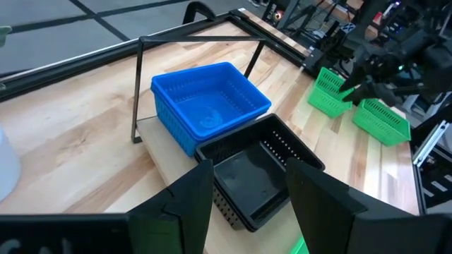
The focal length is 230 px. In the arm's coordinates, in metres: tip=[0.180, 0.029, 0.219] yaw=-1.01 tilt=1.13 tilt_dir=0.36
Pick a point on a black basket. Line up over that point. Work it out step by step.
Black basket: pixel (258, 173)
Spot straight below the gripper: below the image
Error right in the image: about 0.118 m
Error up in the image: about 0.131 m
Image right, in the arm's axes = (cos(yaw), sin(yaw)) = (cos(-1.01), sin(-1.01)) = (0.532, -0.847)
Image up, in the arm's axes = (-sin(yaw), cos(yaw)) = (0.847, 0.532)
Move = error right * image right + error up * image up = 0.118 * (0.532, -0.847) + 0.131 * (0.847, 0.532) = (0.174, -0.030) m
Goal = tip + move = (0.180, 0.029) + (0.174, -0.030) = (0.354, -0.001) m
Distance to move = sqrt(0.174^2 + (-0.030)^2) = 0.177 m
Lined up to begin with (within 0.02 m)? 0.177 >= 0.02, so no
